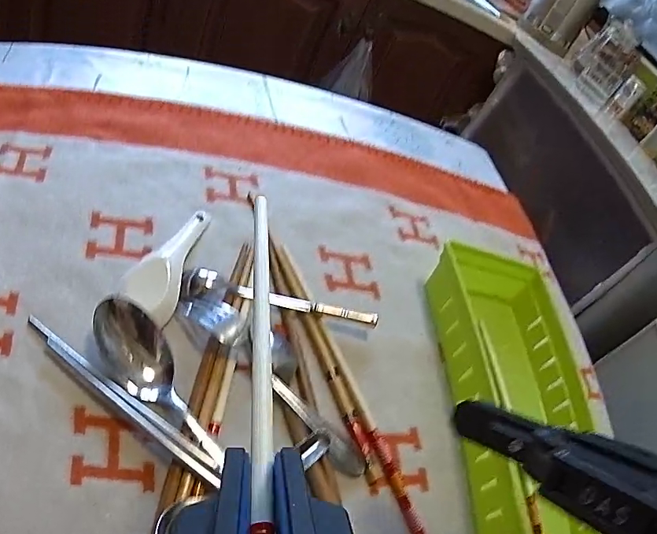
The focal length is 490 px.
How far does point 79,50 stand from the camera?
0.457m

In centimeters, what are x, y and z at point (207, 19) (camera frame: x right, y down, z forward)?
(-22.7, -52.2, 88.9)

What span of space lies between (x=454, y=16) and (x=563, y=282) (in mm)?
615

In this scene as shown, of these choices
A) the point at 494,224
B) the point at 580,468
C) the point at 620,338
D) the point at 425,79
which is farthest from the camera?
the point at 425,79

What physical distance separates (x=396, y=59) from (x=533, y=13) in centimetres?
42.8

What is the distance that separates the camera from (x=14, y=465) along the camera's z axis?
19.4cm

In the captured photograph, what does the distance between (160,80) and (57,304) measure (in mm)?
299

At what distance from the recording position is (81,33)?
0.830 meters

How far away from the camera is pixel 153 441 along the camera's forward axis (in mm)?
236

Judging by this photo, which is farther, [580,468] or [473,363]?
[473,363]

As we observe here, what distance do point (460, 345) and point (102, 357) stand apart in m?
0.249

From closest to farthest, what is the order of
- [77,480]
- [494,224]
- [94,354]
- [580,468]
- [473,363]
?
1. [580,468]
2. [77,480]
3. [94,354]
4. [473,363]
5. [494,224]

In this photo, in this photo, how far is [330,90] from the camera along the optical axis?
41.38 inches

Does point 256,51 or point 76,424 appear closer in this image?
point 76,424

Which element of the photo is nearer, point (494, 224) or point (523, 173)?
point (494, 224)

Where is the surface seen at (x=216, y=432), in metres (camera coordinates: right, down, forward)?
(-0.062, 0.092, 0.254)

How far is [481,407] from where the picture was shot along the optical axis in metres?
0.209

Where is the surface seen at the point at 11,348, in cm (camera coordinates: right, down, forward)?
(-18.2, 4.2, 23.2)

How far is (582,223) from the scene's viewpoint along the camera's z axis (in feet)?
2.725

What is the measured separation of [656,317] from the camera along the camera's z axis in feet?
2.358

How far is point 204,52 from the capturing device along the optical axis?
37.20 inches

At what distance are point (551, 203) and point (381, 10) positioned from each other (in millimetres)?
530

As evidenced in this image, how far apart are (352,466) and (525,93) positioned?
3.270ft
